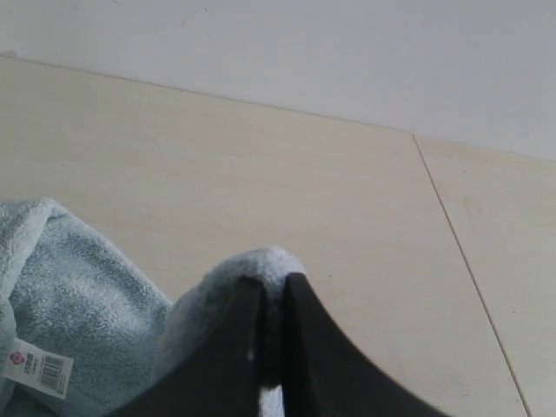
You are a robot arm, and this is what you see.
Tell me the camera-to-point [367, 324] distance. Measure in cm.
Approximately 43.4 cm
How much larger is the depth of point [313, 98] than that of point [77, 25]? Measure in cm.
Approximately 10.8 cm
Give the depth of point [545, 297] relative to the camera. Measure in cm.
Approximately 52.4 cm
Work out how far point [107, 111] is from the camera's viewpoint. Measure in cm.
Approximately 55.5 cm
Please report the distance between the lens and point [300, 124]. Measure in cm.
Approximately 64.6 cm
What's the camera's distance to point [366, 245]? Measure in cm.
Approximately 50.7 cm
